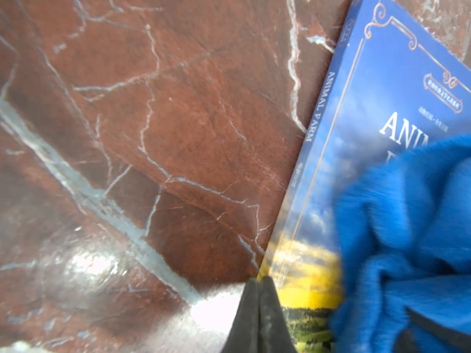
Counting only the direction the gripper points, the book near x=401, y=97 is ahead of the jaw tips by 2.2 inches.
The lateral move that lines the hand up with the book near x=401, y=97 is 3.2 inches right.
The vertical component of the book near x=401, y=97's offset from the gripper axis, in the wrist image, is 2.9 inches up.
